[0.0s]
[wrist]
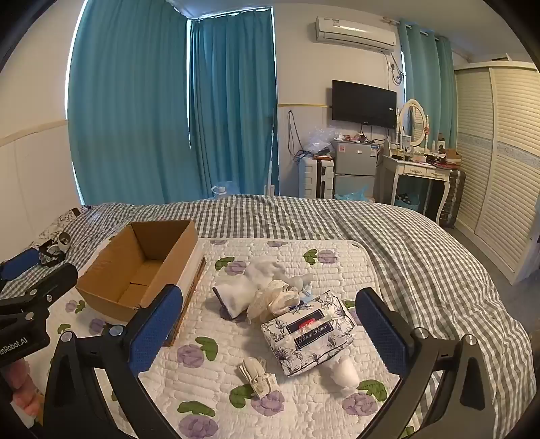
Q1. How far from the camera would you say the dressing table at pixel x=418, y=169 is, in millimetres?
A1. 1567 millimeters

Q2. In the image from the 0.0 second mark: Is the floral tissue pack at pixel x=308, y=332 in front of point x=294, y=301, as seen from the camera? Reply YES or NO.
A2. YES

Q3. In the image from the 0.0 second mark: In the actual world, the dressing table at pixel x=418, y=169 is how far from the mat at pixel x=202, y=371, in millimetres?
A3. 2161 millimeters

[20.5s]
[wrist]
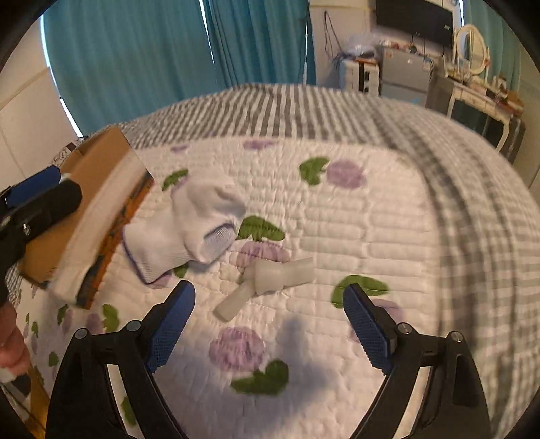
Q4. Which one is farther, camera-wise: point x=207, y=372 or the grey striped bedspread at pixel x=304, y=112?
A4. The grey striped bedspread at pixel x=304, y=112

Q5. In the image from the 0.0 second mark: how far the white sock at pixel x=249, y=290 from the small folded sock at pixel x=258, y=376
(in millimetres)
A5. 148 millimeters

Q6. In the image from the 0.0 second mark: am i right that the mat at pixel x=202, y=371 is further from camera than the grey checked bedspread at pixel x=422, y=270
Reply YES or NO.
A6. NO

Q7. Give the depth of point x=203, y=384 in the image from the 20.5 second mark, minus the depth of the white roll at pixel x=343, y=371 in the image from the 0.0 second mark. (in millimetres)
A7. -89 millimeters

